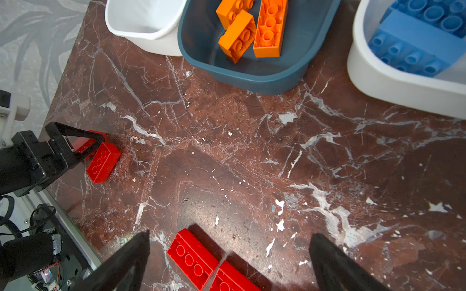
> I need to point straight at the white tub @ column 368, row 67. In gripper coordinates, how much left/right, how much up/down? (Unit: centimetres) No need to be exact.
right: 12 centimetres; up: 8 centimetres
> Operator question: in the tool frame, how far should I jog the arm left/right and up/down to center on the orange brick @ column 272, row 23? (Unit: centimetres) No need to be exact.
right: 6 centimetres; up: 12 centimetres
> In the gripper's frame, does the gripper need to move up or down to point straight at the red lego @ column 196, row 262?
down
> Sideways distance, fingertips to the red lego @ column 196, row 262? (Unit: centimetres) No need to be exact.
left: 4 centimetres
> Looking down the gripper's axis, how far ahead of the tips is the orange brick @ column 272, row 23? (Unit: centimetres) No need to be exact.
19 centimetres
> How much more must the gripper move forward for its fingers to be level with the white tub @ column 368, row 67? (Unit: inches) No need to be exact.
3 inches
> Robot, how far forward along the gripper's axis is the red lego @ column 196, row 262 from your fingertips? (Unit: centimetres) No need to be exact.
6 centimetres
